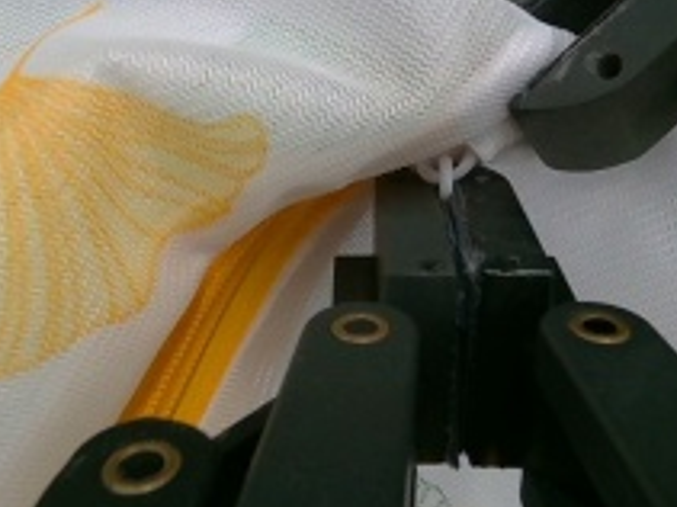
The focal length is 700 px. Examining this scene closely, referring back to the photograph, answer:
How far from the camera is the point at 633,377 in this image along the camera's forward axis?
0.216ft

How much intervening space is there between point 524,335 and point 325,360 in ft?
0.084

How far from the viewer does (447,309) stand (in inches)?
3.20

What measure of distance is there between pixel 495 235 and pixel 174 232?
0.162 ft

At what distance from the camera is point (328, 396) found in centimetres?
6.8

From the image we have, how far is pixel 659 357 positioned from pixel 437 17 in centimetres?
6.6

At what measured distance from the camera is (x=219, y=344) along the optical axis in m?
0.117

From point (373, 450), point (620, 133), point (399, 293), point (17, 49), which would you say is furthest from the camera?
point (17, 49)

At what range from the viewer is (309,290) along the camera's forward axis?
0.128 metres

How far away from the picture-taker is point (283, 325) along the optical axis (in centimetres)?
12.6

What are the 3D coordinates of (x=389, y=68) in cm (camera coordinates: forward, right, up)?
(11.5, 0.9, 3.1)

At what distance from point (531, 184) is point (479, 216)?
72 mm

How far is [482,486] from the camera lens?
0.120m

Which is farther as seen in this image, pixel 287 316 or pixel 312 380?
pixel 287 316

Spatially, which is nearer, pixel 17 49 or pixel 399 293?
pixel 399 293

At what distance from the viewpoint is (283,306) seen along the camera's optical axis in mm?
126

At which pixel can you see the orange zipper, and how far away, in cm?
[216,322], 11.9 cm

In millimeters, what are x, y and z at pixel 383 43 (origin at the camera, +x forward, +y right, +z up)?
(115, 8, 35)
